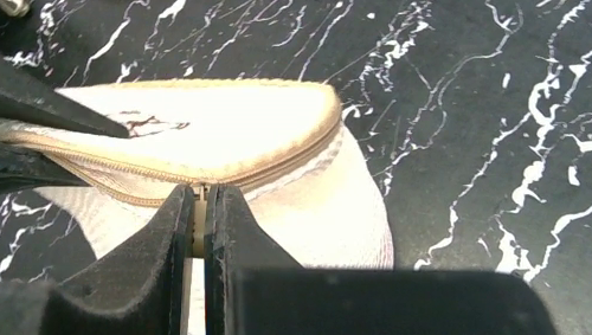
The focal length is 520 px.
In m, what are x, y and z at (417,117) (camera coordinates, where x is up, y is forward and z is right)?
(0.033, 0.343, 0.077)

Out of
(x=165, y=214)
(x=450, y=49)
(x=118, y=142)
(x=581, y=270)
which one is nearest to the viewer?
(x=165, y=214)

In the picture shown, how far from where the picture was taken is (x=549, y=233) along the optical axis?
304 mm

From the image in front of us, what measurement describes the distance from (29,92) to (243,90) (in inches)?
3.50

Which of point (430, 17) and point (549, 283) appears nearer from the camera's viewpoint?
point (549, 283)

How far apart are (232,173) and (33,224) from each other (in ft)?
1.022

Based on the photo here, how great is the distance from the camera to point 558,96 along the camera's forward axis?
12.81 inches

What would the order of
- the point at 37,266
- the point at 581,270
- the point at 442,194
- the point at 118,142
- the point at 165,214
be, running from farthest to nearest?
the point at 37,266 → the point at 442,194 → the point at 581,270 → the point at 118,142 → the point at 165,214

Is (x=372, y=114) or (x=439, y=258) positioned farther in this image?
(x=372, y=114)

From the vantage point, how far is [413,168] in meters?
0.334

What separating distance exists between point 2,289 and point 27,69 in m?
0.493

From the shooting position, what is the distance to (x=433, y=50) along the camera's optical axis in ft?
1.163

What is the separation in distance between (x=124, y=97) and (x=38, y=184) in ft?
0.166

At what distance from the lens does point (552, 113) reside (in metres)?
0.323

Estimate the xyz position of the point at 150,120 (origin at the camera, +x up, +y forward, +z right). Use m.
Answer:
(0.018, 0.190, -0.055)

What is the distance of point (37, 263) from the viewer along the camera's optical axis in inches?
15.16

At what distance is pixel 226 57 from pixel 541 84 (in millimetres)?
217

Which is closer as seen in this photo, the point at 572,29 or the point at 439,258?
the point at 439,258

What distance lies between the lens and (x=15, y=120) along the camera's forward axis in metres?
0.160

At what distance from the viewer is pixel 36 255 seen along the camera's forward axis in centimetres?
38.8

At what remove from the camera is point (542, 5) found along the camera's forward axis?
0.345 metres

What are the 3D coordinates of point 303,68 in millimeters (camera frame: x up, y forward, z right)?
(73, 377, 5)
